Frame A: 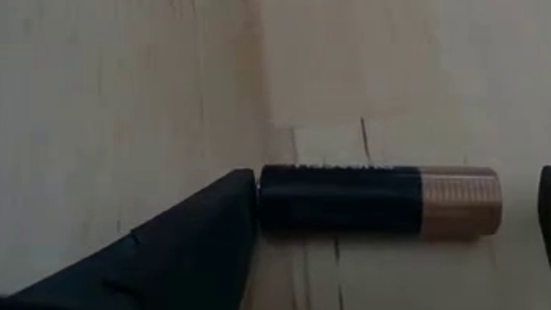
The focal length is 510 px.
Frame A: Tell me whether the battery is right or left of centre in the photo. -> right
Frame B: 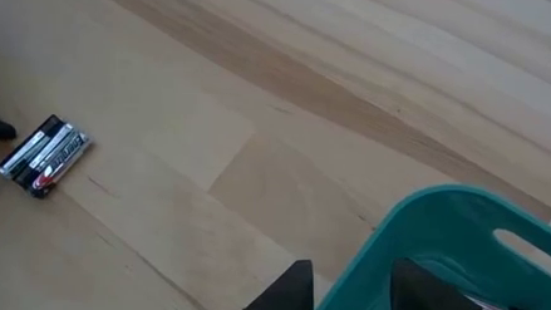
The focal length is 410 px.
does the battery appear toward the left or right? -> left
